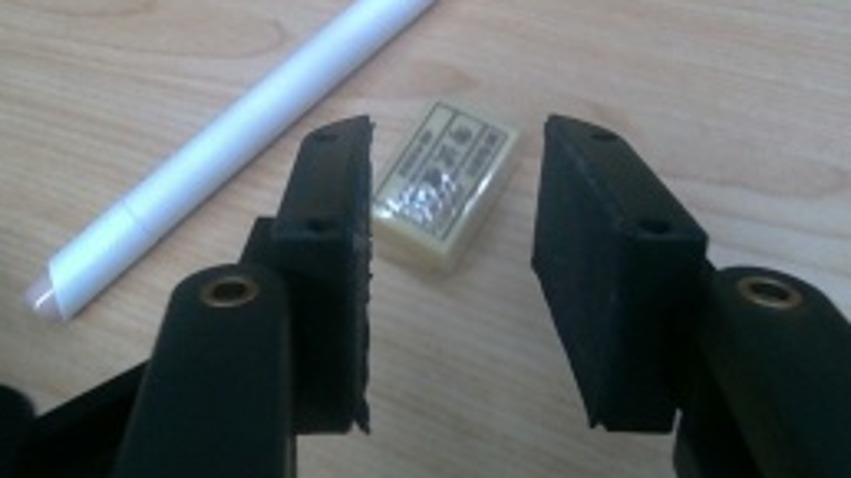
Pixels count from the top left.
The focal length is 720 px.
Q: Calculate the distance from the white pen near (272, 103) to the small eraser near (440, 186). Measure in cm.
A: 4.6
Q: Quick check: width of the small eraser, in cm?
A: 2.2
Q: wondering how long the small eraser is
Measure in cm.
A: 3.3
